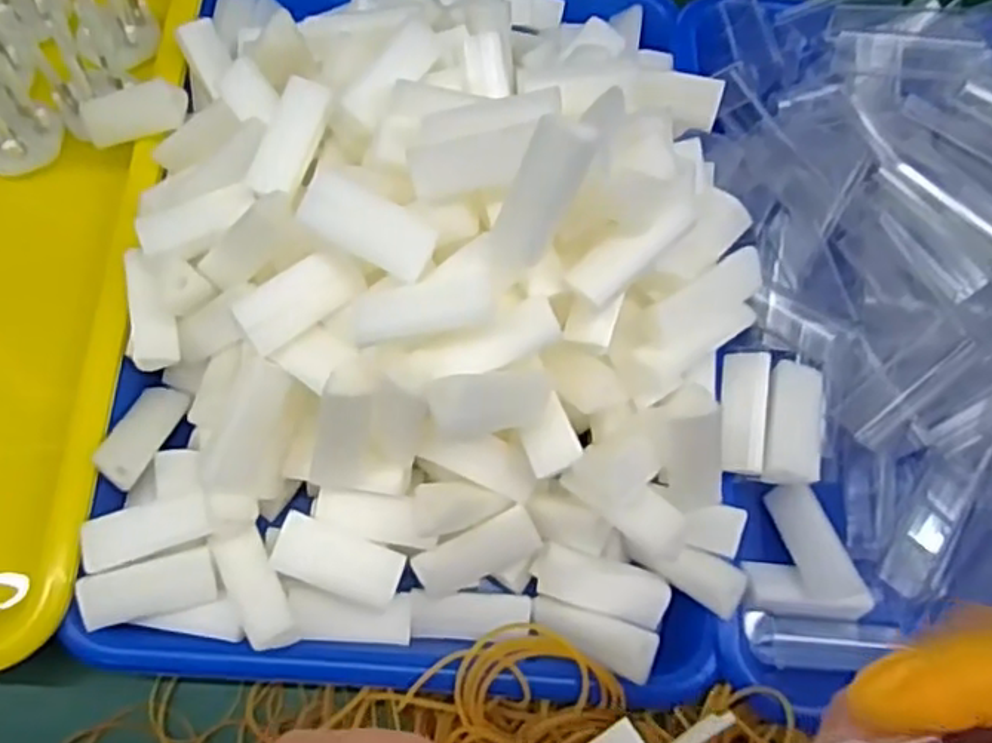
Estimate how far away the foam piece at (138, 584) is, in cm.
29.3
